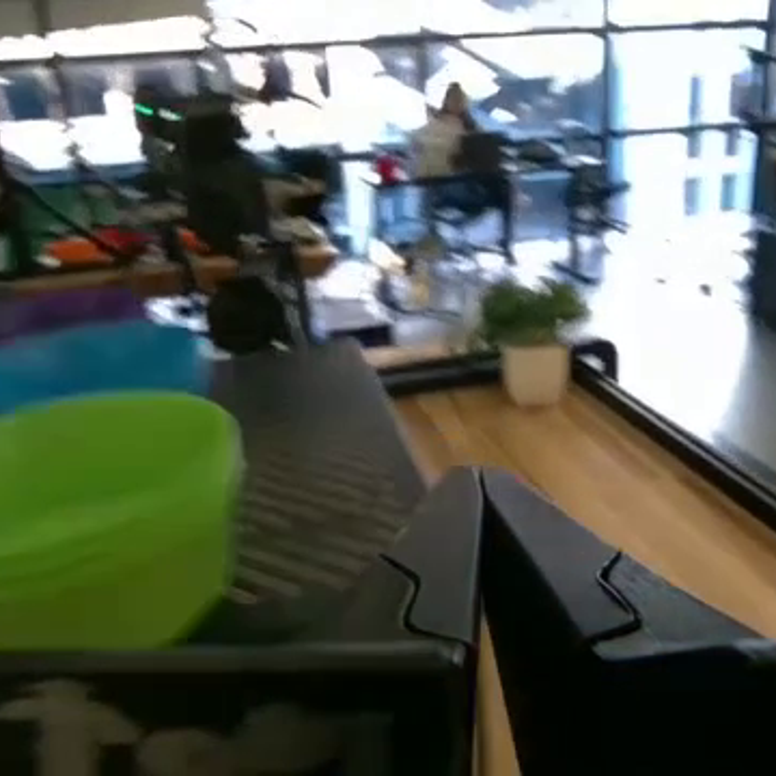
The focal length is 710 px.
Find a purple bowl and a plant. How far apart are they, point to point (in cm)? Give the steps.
Purple bowl: pixel (5, 320), depth ≈ 45.3 cm
Plant: pixel (527, 313), depth ≈ 72.3 cm
Gap across the image ≈ 37.6 cm
Depth gap = 72.3 - 45.3 = 27.0 cm
Straight-line distance = √(gap across the image² + depth gap²) = √(37.6² + 27.0²) = 46.3 cm
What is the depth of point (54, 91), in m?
3.644
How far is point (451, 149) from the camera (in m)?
4.281
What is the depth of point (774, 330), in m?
3.554
